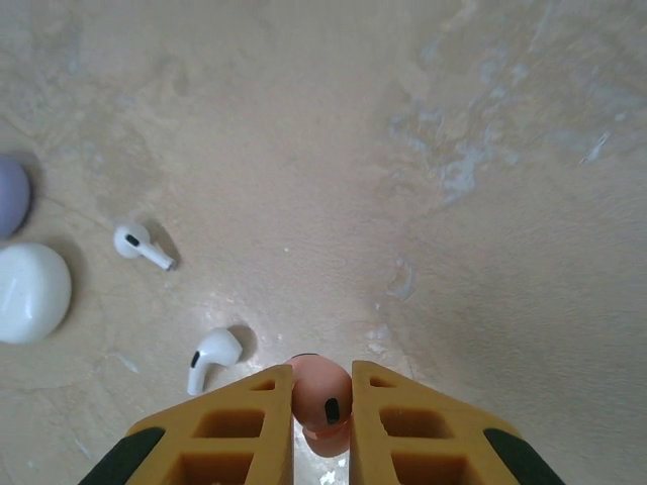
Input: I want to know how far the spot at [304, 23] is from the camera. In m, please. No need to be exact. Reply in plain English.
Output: Its depth is about 0.18m.
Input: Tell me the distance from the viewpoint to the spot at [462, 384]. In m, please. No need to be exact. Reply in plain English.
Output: It's about 0.14m away.
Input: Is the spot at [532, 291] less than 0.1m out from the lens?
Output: no
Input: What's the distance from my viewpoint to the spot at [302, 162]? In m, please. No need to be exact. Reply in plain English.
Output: I'd estimate 0.17m.
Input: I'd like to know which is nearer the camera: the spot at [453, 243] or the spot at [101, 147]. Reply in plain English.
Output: It's the spot at [453, 243].
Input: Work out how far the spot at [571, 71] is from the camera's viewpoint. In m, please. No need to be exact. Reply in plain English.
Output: Somewhere near 0.14m.
